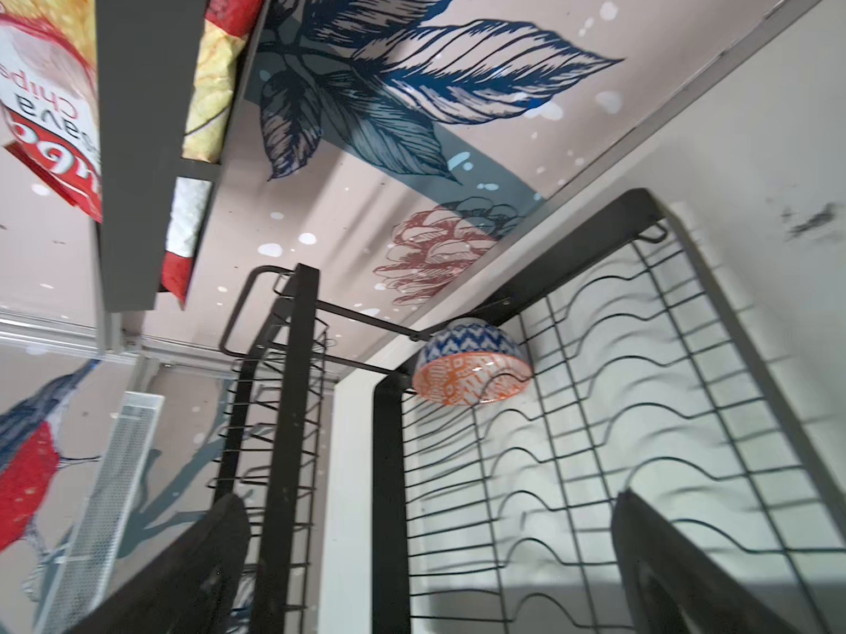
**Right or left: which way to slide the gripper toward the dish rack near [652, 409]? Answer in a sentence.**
The side of the gripper that the dish rack near [652, 409] is on is the right.

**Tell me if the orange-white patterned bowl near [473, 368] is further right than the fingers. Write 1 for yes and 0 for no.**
1

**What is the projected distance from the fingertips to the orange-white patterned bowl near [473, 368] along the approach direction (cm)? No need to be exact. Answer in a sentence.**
To be level with the orange-white patterned bowl near [473, 368], the gripper must still advance 27 cm.

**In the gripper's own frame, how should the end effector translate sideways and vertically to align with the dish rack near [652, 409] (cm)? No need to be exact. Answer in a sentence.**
In gripper coordinates, pointing the fingers straight at the dish rack near [652, 409] calls for a shift of 16 cm right and 10 cm down.

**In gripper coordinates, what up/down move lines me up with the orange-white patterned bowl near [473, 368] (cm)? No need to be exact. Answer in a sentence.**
The up/down offset of the orange-white patterned bowl near [473, 368] from the tool axis, in the gripper frame, is 16 cm down.

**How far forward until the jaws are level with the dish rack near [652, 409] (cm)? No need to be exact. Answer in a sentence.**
Along the gripper's pointing direction, the dish rack near [652, 409] lies ahead of the fingertips by 14 cm.

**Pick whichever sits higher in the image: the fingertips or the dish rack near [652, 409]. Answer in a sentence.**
The dish rack near [652, 409] is higher in the image.

